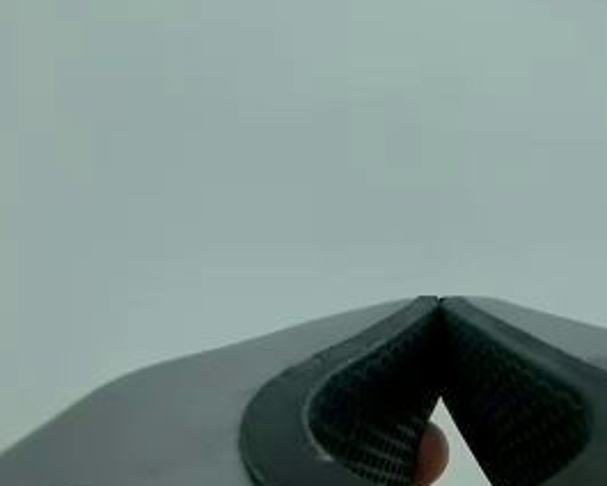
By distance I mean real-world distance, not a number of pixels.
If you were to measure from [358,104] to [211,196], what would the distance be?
10.67 inches

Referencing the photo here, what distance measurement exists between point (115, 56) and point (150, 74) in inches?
3.42

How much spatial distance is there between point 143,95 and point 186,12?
18.2 cm

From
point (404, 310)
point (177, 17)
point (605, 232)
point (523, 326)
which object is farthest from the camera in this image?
point (177, 17)

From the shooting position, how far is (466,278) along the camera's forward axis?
0.500m

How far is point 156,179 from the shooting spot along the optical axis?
0.539 metres

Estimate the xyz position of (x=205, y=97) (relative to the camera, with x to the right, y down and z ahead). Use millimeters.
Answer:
(-171, -225, 551)

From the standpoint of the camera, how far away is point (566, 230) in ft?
1.628

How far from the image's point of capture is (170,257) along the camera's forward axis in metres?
0.525

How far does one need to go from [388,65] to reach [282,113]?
208mm

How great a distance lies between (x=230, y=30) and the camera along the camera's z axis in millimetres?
564

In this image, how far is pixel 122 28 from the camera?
57.5cm

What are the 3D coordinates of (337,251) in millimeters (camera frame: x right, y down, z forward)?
(48, 12, 515)

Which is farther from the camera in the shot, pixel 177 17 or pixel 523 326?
pixel 177 17

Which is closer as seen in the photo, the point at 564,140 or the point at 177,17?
the point at 564,140

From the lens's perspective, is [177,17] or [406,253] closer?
[406,253]

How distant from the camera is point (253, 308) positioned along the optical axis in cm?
51.3

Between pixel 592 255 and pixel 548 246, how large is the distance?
0.098 m

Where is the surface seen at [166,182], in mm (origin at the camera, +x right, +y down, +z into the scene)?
(-209, -82, 538)

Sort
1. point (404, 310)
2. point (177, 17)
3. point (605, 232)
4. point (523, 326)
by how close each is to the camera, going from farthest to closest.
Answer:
1. point (177, 17)
2. point (605, 232)
3. point (404, 310)
4. point (523, 326)

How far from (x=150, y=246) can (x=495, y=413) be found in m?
0.518

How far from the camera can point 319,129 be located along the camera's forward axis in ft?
1.760

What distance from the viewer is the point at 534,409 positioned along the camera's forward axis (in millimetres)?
70
